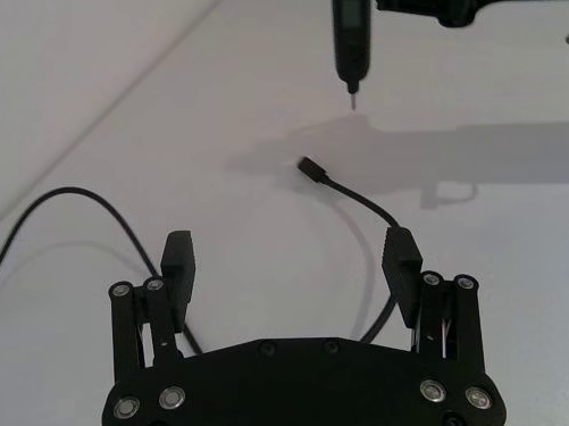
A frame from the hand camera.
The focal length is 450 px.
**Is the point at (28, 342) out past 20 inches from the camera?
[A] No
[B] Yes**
[A]

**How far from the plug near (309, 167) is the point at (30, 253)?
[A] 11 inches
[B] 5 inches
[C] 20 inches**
[A]

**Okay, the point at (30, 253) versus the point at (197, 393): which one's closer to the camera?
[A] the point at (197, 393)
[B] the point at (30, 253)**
[A]

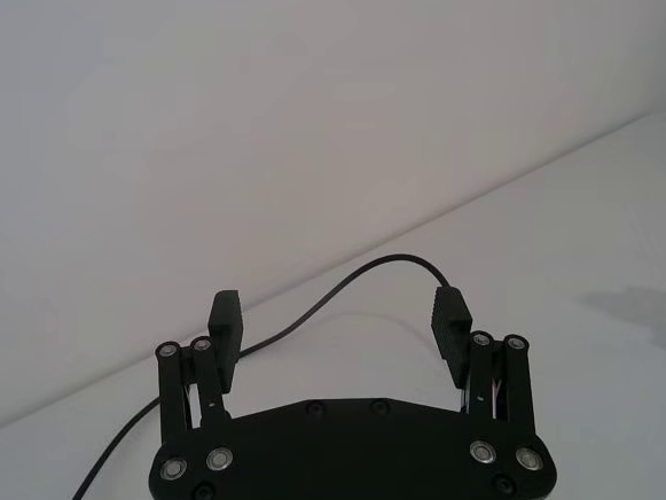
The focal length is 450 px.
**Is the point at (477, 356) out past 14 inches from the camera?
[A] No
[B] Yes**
[A]

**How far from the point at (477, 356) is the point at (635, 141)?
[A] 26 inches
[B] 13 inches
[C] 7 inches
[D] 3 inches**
[A]

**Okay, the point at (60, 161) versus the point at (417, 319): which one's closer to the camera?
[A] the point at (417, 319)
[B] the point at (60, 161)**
[B]

